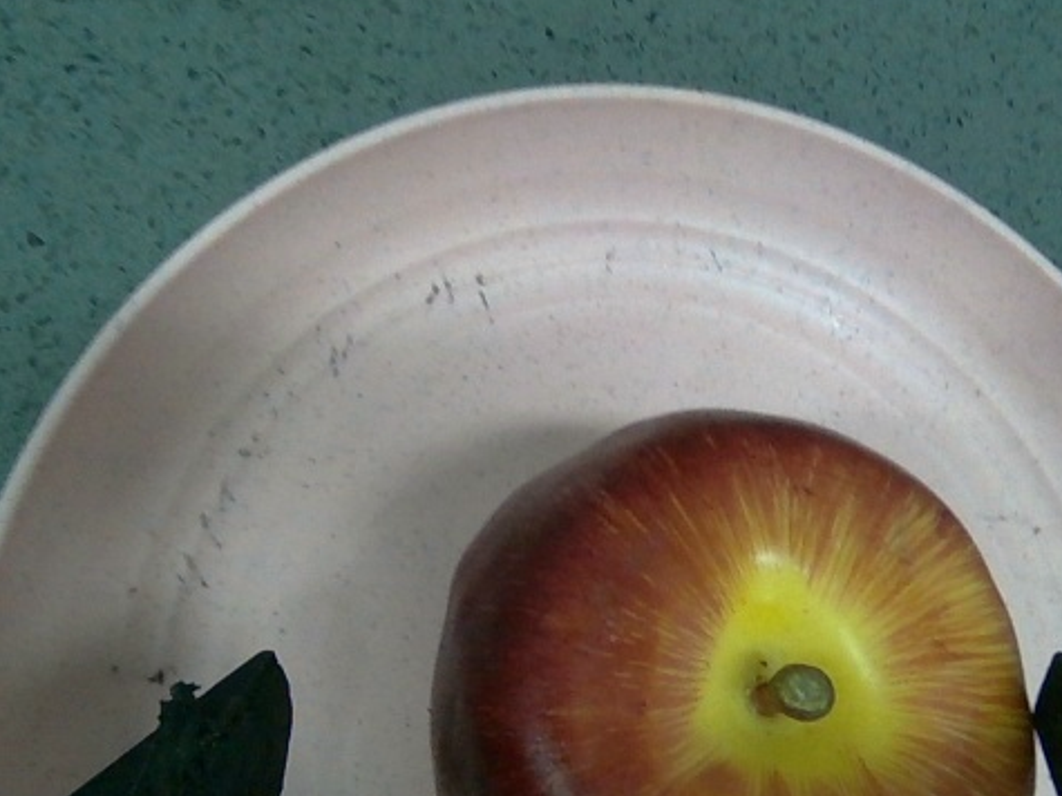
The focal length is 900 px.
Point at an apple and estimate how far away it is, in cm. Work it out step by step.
Location: (732, 723)
Opposite edges: (432, 730), (1029, 730)
Size in pixels = 1029 - 432 = 597 px
Actual size ~ 6.8 cm
Distance = focal length * actual size / size in pixels = 900 * 6.8 / 597 = 10.3 cm
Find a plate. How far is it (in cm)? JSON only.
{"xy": [416, 401], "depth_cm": 16.6}
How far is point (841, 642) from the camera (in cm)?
9.8
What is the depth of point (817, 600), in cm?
9.9
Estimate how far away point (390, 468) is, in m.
0.163
